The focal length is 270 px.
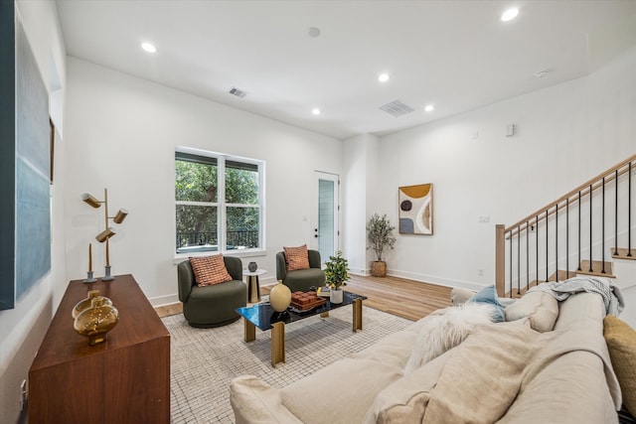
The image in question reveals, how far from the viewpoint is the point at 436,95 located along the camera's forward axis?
4129mm

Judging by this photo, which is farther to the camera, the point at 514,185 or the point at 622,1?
the point at 514,185

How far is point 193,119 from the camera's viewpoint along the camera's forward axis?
4.13 meters

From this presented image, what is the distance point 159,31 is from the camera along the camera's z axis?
108 inches

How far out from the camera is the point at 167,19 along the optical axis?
8.46 ft

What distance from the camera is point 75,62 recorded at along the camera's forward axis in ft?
10.5

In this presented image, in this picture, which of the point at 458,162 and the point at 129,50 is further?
the point at 458,162

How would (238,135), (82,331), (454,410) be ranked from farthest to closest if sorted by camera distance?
(238,135) → (82,331) → (454,410)

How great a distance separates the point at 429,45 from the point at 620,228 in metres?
3.30

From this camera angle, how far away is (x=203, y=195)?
171 inches

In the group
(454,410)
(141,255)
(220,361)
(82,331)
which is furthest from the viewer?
(141,255)

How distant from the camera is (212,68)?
3.40m

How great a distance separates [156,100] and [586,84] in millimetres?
5932

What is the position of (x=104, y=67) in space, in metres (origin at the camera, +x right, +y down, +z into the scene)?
(-2.72, -1.85, 3.39)

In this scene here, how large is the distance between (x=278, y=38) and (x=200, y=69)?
4.07 feet

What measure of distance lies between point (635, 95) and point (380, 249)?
4236mm

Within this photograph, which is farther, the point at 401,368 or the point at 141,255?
the point at 141,255

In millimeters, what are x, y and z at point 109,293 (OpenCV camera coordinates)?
(-1646, 644, 2104)

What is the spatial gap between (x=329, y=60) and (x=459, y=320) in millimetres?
3140

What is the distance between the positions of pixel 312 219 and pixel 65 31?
14.4 ft

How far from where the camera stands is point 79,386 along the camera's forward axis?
109cm

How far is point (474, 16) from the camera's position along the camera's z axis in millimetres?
2510

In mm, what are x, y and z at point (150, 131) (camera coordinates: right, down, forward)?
(-2354, -1132, 3740)
